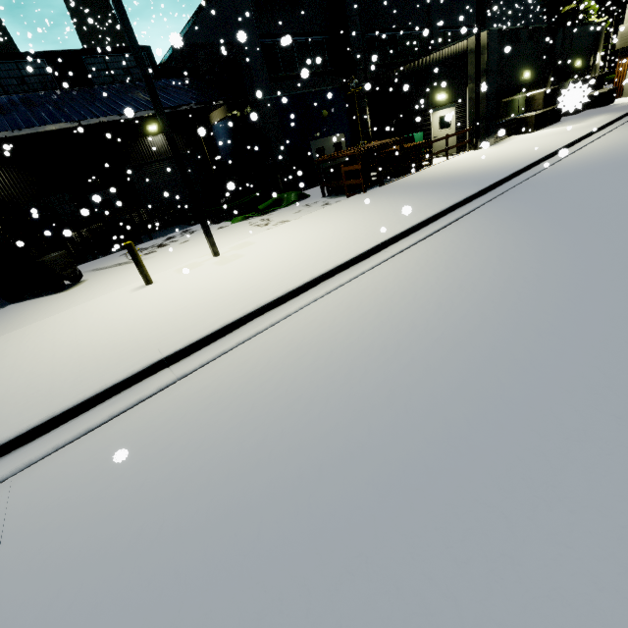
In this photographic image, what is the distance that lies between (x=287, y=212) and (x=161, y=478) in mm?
12903

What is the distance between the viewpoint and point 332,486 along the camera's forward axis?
2.65 meters

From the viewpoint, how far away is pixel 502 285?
4.83 metres

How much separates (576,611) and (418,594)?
2.72ft

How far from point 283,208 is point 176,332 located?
1169 cm

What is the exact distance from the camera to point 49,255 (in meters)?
10.5

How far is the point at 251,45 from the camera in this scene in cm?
1587

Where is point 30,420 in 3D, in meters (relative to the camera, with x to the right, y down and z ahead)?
(-3.64, 1.37, 4.04)

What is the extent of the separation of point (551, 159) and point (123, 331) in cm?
1476

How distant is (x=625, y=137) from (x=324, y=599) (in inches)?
707

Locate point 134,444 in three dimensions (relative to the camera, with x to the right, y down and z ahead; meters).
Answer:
(-2.07, 1.52, 3.63)

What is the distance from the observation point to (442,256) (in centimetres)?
631

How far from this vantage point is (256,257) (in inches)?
331

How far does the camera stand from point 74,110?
14.7m

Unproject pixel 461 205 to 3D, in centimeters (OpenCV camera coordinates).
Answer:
(413, -303, 878)

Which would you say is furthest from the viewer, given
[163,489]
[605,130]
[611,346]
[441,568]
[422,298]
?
[605,130]

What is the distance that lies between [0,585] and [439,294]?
18.9 feet

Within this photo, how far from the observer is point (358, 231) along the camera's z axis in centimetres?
837

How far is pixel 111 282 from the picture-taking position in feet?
34.3

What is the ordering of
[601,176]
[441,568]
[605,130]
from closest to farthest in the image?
[441,568] → [601,176] → [605,130]

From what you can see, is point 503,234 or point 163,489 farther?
point 503,234

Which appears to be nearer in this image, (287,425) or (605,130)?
(287,425)

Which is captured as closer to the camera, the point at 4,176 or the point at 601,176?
the point at 601,176
